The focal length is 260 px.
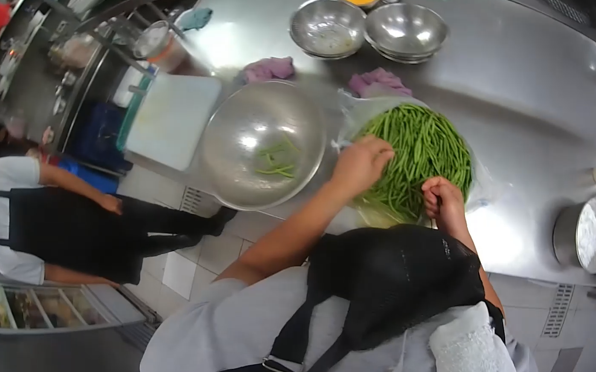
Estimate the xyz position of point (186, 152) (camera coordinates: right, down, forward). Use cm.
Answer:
(-39.3, -11.3, 86.2)

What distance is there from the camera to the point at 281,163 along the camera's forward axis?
2.441ft

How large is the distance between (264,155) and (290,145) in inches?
3.36

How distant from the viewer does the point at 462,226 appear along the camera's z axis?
0.41 metres

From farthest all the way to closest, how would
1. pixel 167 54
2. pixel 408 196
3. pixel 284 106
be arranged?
pixel 167 54 → pixel 284 106 → pixel 408 196

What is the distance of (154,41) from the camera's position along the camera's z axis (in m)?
0.81

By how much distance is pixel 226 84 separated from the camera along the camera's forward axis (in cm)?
84.1

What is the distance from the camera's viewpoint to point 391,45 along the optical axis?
25.06 inches

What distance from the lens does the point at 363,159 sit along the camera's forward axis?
45.5cm

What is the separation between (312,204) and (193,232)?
1.46 meters

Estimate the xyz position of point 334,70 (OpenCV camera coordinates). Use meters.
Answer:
(0.156, -0.504, 1.061)

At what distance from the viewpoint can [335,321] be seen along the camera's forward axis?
0.701 ft

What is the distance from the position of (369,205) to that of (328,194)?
0.470ft

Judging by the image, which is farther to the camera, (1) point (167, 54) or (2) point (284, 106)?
(1) point (167, 54)

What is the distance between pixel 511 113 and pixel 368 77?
484 millimetres

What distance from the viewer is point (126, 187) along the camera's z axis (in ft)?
7.57

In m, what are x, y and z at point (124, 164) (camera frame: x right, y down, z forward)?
(-1.729, -0.181, 2.191)

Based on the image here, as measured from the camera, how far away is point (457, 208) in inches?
15.95

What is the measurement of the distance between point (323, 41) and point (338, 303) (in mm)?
767

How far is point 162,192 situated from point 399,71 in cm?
199.2

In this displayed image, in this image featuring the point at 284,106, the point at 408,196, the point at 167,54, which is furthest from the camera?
the point at 167,54

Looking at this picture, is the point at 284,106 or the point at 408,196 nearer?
the point at 408,196
